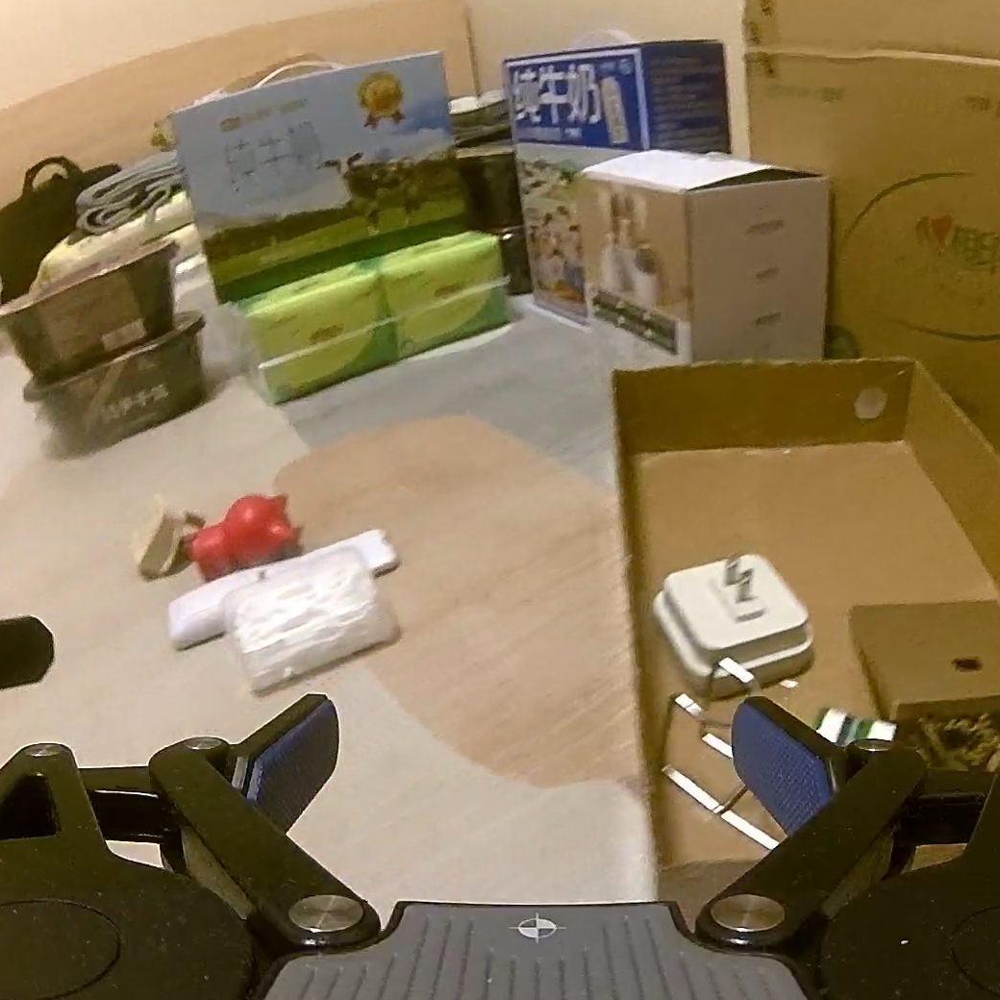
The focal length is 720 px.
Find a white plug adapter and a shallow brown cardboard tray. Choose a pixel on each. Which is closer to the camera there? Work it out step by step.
White plug adapter: pixel (732, 608), depth ≈ 31.0 cm
Shallow brown cardboard tray: pixel (850, 473), depth ≈ 43.3 cm
Depths: 31.0 < 43.3
Answer: white plug adapter
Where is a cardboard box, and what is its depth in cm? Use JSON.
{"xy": [706, 252], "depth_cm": 40.8}
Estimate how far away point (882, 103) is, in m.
0.36
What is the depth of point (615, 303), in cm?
50.0
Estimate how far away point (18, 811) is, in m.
0.07
